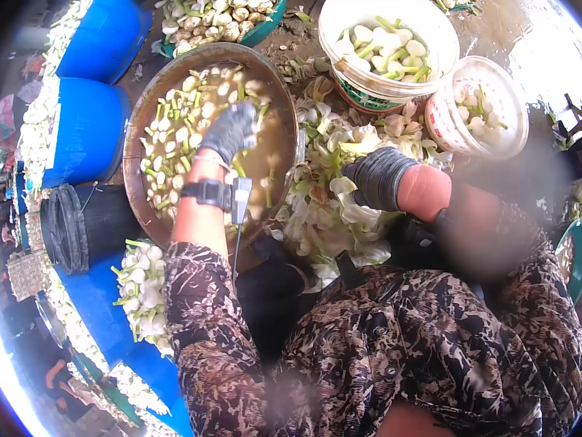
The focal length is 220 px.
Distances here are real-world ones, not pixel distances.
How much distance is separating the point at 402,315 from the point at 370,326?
0.036 meters

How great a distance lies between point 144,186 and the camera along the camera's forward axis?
26.61 inches

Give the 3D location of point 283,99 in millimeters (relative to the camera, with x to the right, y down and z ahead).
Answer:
(-21, -302, 511)

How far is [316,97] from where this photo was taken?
60.6 cm

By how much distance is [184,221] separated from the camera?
26.9 cm

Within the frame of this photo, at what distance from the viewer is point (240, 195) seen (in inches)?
12.34

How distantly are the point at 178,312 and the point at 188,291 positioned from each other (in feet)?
0.105

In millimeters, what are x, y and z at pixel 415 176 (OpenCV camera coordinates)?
(148, -51, 235)

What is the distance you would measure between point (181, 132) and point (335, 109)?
1.580 feet

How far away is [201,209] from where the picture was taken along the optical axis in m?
0.278

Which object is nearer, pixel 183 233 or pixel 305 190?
pixel 183 233

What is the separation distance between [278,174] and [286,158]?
4.3cm

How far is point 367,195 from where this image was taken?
29.3 cm

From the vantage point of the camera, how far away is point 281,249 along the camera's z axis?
0.702 m

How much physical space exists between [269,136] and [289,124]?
0.060m

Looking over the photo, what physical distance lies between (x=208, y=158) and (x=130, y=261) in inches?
24.88

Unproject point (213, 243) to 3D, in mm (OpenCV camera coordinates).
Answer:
(-109, 34, 303)

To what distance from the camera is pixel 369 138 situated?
19.13 inches

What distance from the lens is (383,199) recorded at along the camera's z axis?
0.270m
